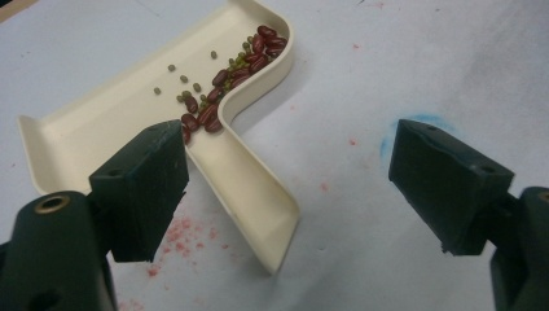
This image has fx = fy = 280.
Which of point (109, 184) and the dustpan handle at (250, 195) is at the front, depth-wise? Point (109, 184).
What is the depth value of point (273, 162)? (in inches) 6.0 in.
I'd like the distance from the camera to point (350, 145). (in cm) 14.9 cm.
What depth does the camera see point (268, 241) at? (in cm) 13.3 cm.
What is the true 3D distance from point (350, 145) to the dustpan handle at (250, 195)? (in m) 0.059 m.
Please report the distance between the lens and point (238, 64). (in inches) 7.6 in.
